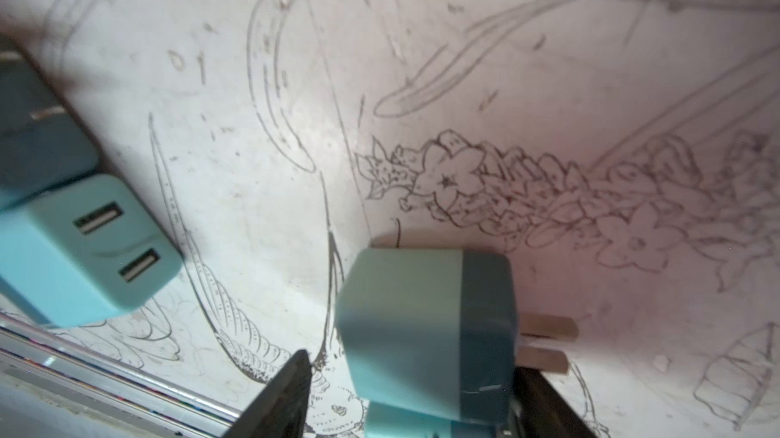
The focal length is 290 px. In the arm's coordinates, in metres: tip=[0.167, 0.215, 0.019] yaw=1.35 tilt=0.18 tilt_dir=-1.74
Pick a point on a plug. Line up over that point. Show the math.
Plug: at (90, 258)
Spot straight below the gripper: (409, 368)
Gap right in the picture ≈ -0.095 m
Gap up in the picture ≈ 0.035 m
Picture right, in the arm's axes = (cos(yaw), sin(yaw)) = (cos(1.35), sin(1.35)) = (0.219, 0.976)
Picture up, in the arm's axes = (-sin(yaw), cos(yaw)) = (-0.976, 0.219)
Move = gap right × picture right + gap up × picture up = -0.095 × (0.219, 0.976) + 0.035 × (-0.976, 0.219) = (-0.055, -0.085) m
Target = tip + move = (0.167, 0.215) + (-0.055, -0.085) = (0.112, 0.130) m
Length of the move = √((-0.055)² + (-0.085)²) = 0.101 m
Lined up before moving (within 0.02 m)? 0.101 ≥ 0.02, so no
